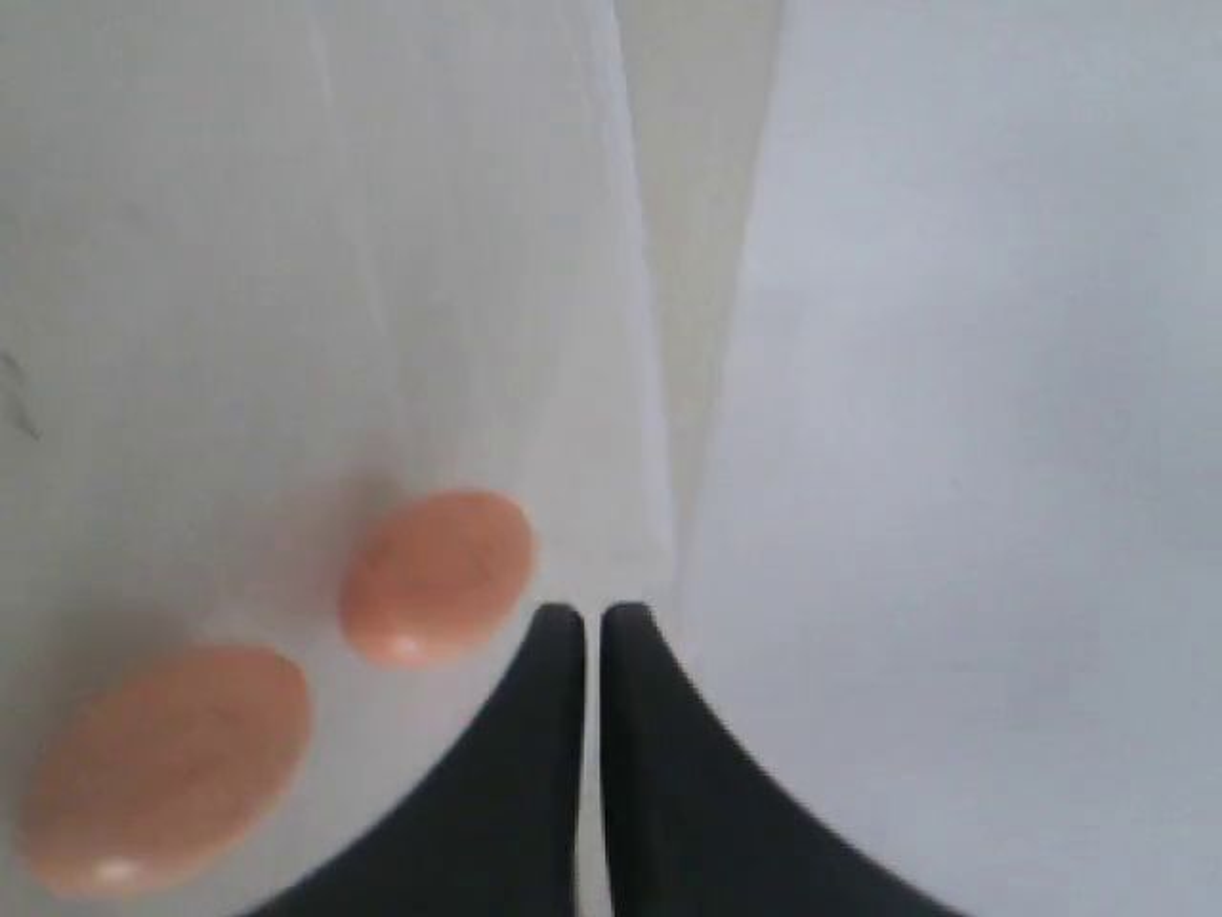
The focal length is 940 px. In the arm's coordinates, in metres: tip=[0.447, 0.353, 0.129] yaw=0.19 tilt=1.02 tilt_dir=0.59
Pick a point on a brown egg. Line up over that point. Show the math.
Brown egg: pixel (167, 768)
Going straight down, the gripper lands at: (56, 558)
Offset right in the image ≈ 0.001 m
Offset up in the image ≈ -0.035 m
Image right, in the arm's axes = (cos(yaw), sin(yaw)) = (cos(0.19), sin(0.19)) = (0.982, 0.189)
Image up, in the arm's axes = (-sin(yaw), cos(yaw)) = (-0.189, 0.982)
Move = offset right × image right + offset up × image up = 0.001 × (0.982, 0.189) + (-0.035) × (-0.189, 0.982) = (0.008, -0.034) m
Target = tip + move = (0.447, 0.353) + (0.008, -0.034) = (0.455, 0.319) m
Length of the move = √(0.008² + (-0.034)²) = 0.035 m
Lined up to begin with (within 0.02 m)? 0.035 ≥ 0.02, so no
